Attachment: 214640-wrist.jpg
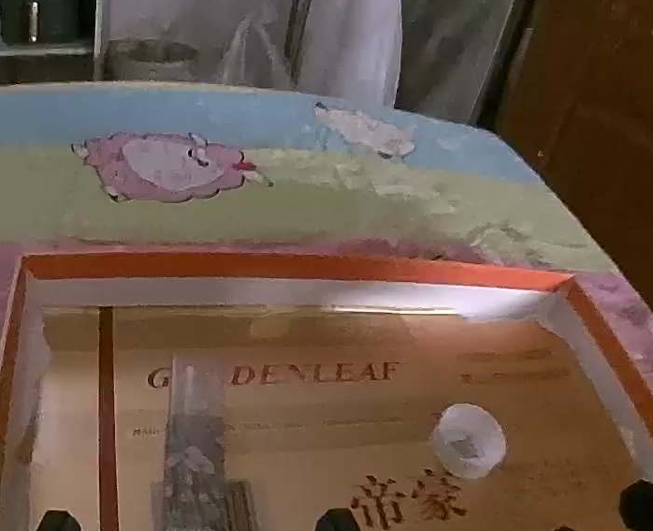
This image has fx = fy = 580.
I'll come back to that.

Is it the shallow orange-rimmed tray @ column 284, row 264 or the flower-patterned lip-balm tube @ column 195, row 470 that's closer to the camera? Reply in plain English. The flower-patterned lip-balm tube is nearer.
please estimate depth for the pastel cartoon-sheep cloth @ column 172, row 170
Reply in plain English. 14.8 inches, roughly.
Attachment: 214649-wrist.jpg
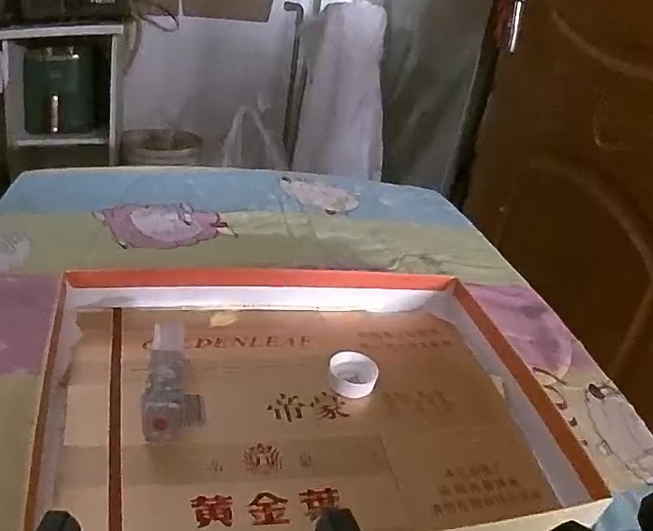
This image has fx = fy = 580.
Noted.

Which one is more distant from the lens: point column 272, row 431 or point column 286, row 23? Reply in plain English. It's point column 286, row 23.
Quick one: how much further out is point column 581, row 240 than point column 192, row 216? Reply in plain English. 13.1 inches farther.
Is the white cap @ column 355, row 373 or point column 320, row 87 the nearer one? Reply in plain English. The white cap @ column 355, row 373 is the nearer one.
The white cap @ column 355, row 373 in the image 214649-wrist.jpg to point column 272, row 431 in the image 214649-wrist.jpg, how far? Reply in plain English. About 2.9 inches apart.
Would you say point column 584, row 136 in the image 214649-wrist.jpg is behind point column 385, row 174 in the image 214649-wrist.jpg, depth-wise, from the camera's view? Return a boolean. False
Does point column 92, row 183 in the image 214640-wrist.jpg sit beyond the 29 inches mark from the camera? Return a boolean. False
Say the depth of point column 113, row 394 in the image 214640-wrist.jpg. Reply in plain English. Maybe 8.4 inches.
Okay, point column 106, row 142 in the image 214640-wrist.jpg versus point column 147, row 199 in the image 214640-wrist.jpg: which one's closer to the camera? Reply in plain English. Point column 147, row 199 in the image 214640-wrist.jpg sits closer.
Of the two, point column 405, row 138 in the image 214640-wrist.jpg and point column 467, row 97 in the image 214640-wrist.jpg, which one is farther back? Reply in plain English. It's point column 467, row 97 in the image 214640-wrist.jpg.
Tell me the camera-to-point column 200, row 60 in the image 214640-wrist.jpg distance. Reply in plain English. Estimated at 70.4 inches.
